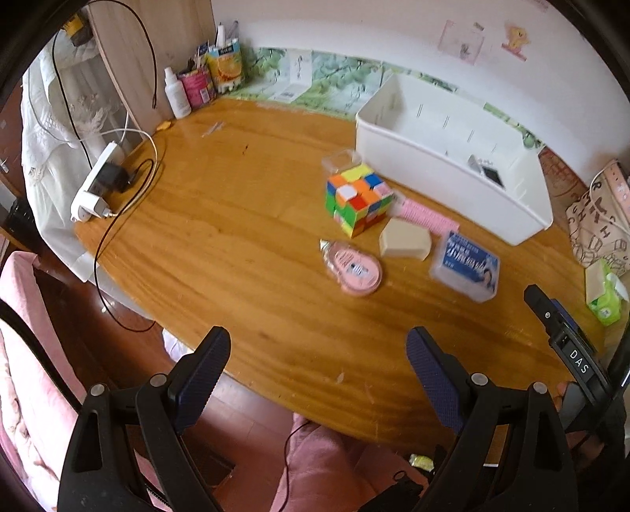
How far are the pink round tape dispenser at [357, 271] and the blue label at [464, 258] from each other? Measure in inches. Approximately 5.1 inches.
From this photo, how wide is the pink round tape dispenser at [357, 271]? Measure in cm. roughly 4.3 centimeters
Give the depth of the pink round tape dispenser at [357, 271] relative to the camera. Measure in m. I'd estimate 0.254 meters.
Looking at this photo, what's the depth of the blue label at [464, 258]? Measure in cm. It's roughly 24.2 centimeters from the lens.
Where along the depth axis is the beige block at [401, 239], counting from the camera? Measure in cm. It's 26.1 centimeters away.
